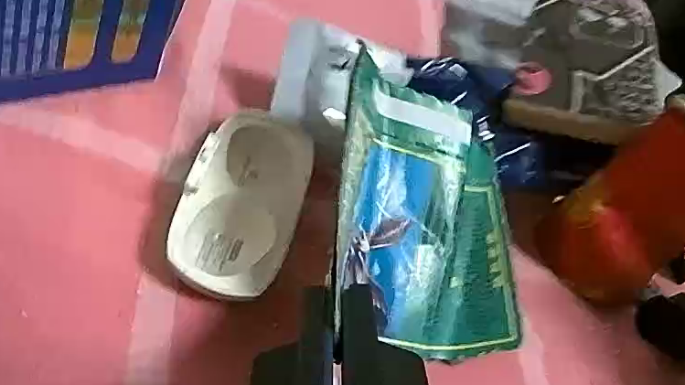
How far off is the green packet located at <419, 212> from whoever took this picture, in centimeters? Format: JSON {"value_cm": 13.9}
